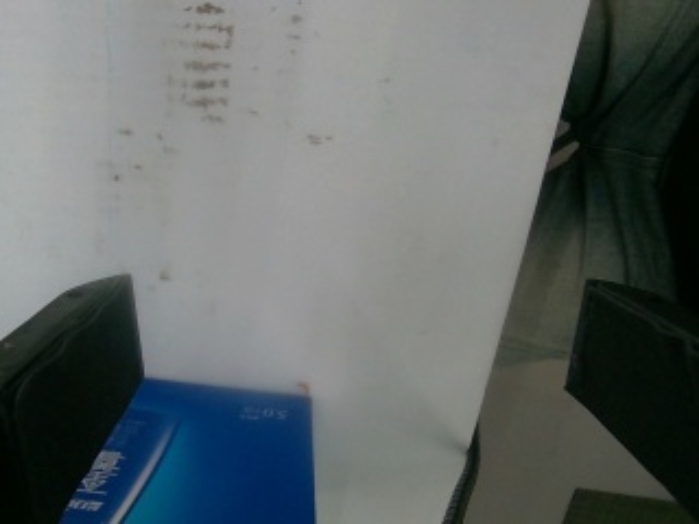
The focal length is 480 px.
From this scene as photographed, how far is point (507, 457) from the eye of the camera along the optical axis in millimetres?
1214

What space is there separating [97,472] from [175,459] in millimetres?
44

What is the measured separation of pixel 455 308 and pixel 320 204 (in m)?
0.130

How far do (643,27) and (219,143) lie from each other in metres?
0.370

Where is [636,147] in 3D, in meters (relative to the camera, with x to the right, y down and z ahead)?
(0.265, -0.106, 0.463)

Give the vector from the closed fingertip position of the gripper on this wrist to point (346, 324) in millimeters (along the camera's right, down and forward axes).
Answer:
(-2, 39, 245)

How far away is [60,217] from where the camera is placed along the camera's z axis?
0.313 m

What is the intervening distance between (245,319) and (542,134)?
0.246 meters

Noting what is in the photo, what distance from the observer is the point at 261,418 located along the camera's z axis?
33.3 cm

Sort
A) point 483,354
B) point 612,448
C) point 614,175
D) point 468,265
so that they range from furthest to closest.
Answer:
point 612,448, point 614,175, point 483,354, point 468,265

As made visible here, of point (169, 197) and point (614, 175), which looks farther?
point (614, 175)

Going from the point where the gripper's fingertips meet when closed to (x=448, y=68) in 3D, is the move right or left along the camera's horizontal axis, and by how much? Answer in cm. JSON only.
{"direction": "right", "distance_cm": 6.5}

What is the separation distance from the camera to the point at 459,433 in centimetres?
39.9

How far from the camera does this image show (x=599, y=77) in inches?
17.92

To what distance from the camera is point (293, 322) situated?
0.354 m

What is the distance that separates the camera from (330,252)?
0.342 m

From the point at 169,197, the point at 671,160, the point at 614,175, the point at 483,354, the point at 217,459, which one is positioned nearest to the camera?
the point at 217,459

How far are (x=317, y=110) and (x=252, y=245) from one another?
103 mm

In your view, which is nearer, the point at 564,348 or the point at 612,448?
the point at 564,348

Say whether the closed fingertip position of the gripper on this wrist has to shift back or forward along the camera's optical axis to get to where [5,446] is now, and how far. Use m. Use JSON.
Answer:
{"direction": "back", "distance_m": 0.058}

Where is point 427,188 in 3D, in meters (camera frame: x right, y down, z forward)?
(0.053, -0.051, 0.337)

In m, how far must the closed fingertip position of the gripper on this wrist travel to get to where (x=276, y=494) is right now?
0.205

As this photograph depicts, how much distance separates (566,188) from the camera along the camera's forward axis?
1.698 feet

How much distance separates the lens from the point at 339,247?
1.121 feet

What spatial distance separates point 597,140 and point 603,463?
1.057 metres

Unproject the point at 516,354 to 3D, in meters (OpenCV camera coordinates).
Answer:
(0.174, 0.098, 0.515)

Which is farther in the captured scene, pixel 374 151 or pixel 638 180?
pixel 638 180
